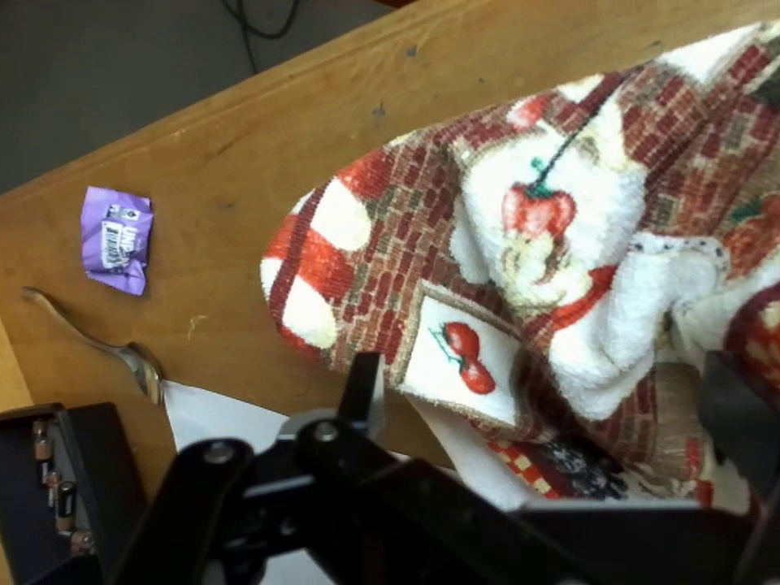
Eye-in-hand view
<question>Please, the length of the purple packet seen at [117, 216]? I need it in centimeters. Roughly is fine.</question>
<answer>About 7 centimeters</answer>
